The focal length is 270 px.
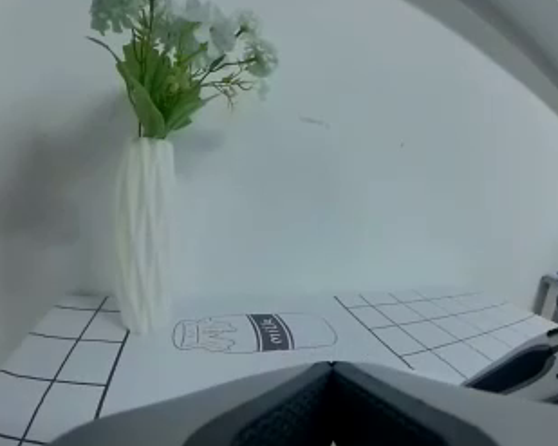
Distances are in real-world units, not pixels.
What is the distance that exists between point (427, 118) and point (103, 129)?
0.519m

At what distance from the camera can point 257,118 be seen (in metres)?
0.377

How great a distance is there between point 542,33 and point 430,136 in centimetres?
52.1

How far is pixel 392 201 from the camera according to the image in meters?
0.457

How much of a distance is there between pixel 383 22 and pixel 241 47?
29.2 centimetres

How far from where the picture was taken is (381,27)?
390 millimetres

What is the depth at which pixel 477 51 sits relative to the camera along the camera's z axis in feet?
1.459

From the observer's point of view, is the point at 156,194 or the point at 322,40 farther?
the point at 322,40

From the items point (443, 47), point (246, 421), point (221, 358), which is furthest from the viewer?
point (443, 47)

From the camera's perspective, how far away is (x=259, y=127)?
0.380 meters

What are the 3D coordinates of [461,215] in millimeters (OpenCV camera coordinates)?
(395, -19, 509)

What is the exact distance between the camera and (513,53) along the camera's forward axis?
47.4cm

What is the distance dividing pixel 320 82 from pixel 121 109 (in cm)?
27.9

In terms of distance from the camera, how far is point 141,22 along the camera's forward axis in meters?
0.202

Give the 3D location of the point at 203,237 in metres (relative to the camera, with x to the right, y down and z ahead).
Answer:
(-0.107, 0.020, 0.388)

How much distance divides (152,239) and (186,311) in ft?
0.407

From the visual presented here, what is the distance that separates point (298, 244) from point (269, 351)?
0.606ft

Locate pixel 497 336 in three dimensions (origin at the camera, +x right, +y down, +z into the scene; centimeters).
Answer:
(32.1, 17.3, 30.6)

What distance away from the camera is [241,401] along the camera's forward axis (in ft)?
0.240

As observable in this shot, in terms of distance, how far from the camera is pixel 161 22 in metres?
0.204

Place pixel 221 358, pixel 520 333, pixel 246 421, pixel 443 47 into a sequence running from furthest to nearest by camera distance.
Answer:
pixel 443 47, pixel 520 333, pixel 221 358, pixel 246 421

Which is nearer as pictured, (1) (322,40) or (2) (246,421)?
(2) (246,421)

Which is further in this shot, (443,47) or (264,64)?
(443,47)
